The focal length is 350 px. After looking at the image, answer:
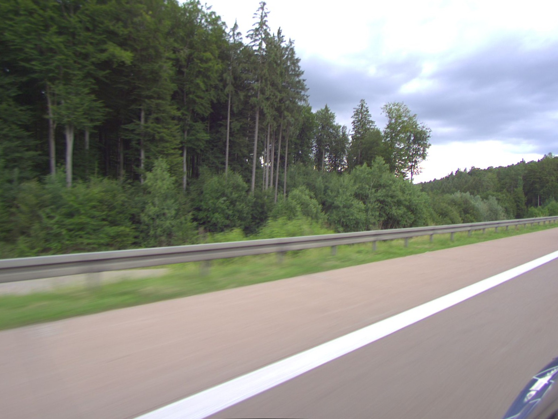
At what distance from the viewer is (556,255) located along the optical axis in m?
10.8

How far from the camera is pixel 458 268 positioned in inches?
330

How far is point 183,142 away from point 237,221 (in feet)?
46.9

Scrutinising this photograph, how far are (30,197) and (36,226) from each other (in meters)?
2.37

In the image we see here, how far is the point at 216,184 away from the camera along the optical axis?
4578cm

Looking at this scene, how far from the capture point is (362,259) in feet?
30.1

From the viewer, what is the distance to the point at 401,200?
2587 inches

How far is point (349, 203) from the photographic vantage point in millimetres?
54776

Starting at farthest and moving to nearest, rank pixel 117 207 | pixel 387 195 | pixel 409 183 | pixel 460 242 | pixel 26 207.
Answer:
pixel 409 183, pixel 387 195, pixel 117 207, pixel 26 207, pixel 460 242

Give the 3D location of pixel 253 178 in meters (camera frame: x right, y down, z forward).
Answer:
(-4.12, -4.75, 54.77)

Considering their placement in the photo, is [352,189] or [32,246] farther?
[352,189]

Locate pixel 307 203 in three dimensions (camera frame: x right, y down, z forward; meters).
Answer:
(4.05, -0.78, 49.18)

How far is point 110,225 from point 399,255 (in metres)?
30.2

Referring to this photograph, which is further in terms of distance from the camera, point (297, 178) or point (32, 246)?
point (297, 178)

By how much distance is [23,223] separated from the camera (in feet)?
90.3

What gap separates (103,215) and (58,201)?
14.0ft

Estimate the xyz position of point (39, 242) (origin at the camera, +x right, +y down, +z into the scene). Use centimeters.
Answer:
(-1937, 253, 2726)

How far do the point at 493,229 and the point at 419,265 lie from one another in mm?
13162

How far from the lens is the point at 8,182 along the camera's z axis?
3458 cm

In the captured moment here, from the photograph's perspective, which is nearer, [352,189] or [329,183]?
[352,189]

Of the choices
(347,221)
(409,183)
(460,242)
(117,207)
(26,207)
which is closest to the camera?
(460,242)

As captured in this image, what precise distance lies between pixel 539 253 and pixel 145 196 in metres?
33.9

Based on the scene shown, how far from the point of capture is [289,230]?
13.5 meters
